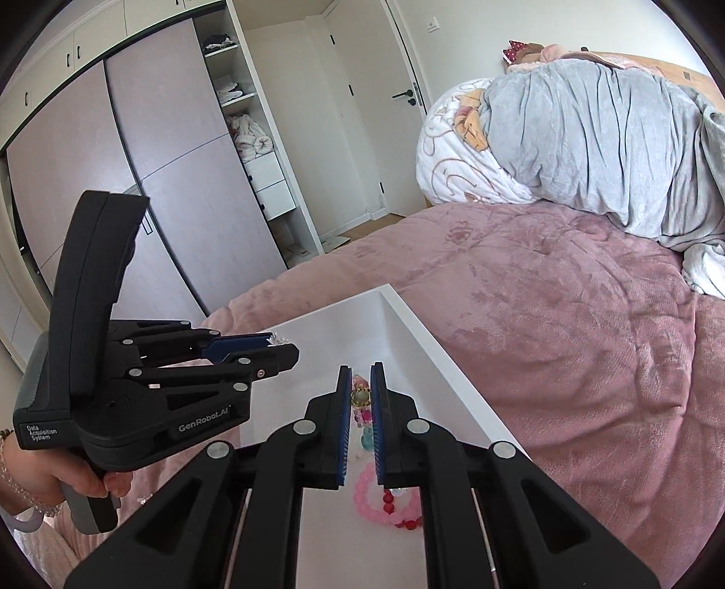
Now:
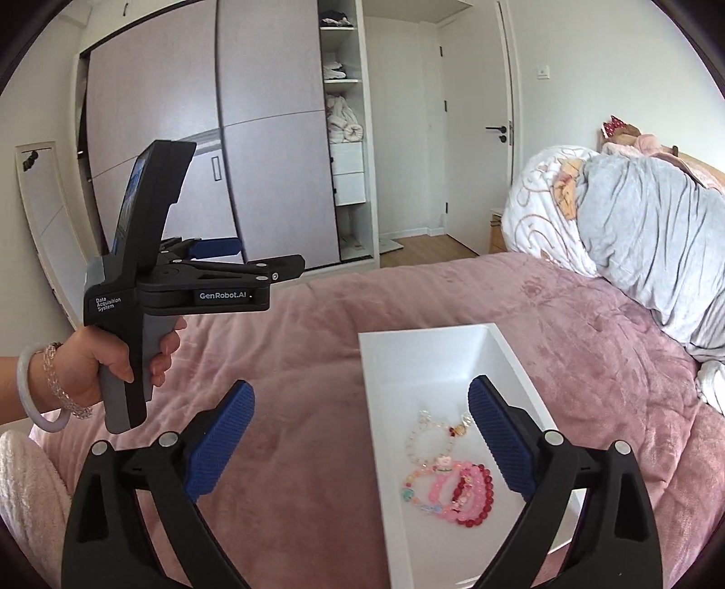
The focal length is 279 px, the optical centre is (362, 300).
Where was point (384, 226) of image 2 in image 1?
[325, 225]
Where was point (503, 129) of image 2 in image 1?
[410, 93]
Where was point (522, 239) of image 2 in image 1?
[442, 189]
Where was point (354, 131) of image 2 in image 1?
[263, 143]
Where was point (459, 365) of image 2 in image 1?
[373, 341]
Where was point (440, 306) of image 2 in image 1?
[351, 285]
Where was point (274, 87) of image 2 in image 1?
[176, 127]
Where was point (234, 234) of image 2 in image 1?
[182, 280]
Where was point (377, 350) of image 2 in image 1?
hidden
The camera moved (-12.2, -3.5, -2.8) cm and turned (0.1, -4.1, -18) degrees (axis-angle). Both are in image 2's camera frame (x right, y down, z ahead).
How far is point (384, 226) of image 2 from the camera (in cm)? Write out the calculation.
Match in image 1: (325, 225)
Lens distortion: small
With the camera's turn undone = (325, 225) rotated by (-0.1, 4.1, 18) degrees = (370, 221)
Parallax in x = 370 − 384 = -14 px
Pixels from centre = 370 − 362 = 8 px
Depth = (focal length × move right − pixels from centre × move ahead) ÷ parallax = (279 × (-12.2) − 8 × (-2.8)) ÷ (-14) = (-3403.8 − (-22.4)) ÷ (-14) = -3381.4 ÷ (-14) = 241.5 cm
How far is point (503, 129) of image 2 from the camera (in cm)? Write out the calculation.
Match in image 1: (410, 93)
Lens distortion: too large to triangulate
Depth ≈ 139.0 cm
